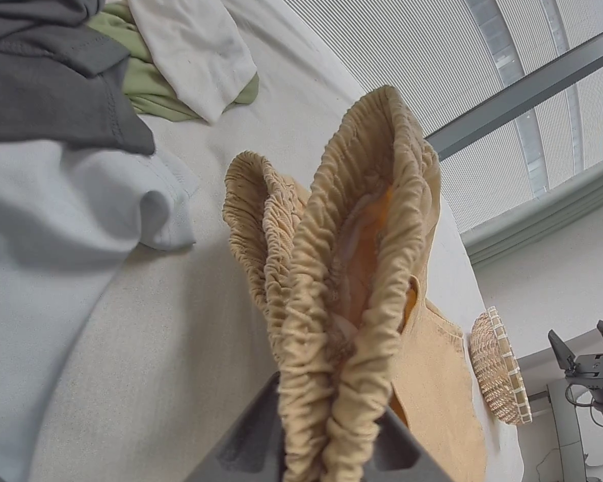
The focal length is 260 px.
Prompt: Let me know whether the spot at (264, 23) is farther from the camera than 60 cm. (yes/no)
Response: no

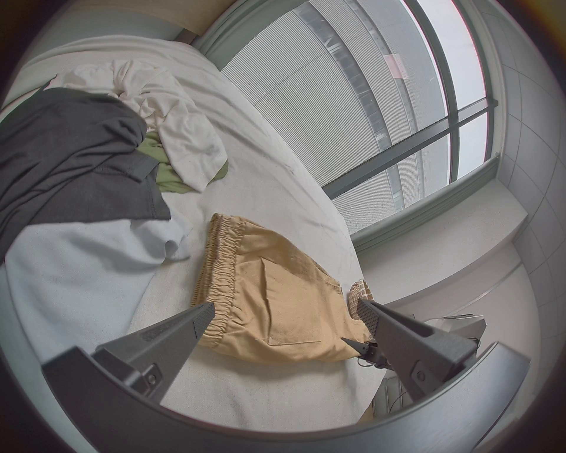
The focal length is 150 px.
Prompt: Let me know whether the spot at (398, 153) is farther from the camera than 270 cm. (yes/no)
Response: no

